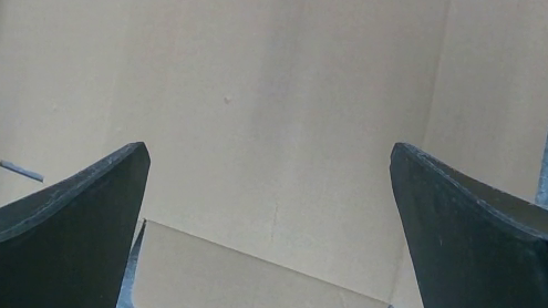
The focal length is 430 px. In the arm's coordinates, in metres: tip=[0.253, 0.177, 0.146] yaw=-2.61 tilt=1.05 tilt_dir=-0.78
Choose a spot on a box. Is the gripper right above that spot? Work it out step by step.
Box: pixel (323, 7)
Where the gripper would land: (355, 149)
Gap right in the picture: about -0.018 m
Gap up in the picture: about 0.093 m
Picture right, in the arm's axes = (cos(yaw), sin(yaw)) = (cos(-2.61), sin(-2.61)) = (-0.862, -0.507)
Picture up, in the arm's axes = (-sin(yaw), cos(yaw)) = (0.507, -0.862)
Move = gap right * picture right + gap up * picture up = -0.018 * (-0.862, -0.507) + 0.093 * (0.507, -0.862) = (0.063, -0.071) m
New position = tip + move = (0.253, 0.177) + (0.063, -0.071) = (0.316, 0.106) m
Distance to move = sqrt(0.063^2 + (-0.071)^2) = 0.095 m
Lined up (within 0.02 m)? 0.095 >= 0.02, so no
